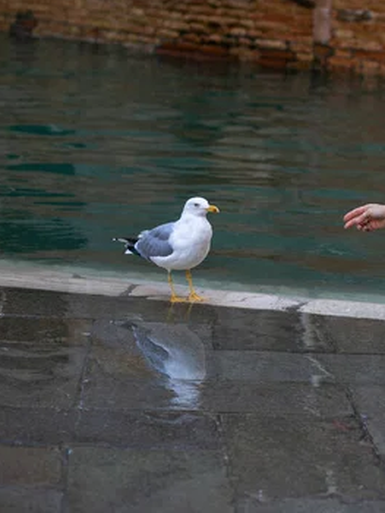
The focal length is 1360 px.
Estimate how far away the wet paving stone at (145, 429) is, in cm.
371.7
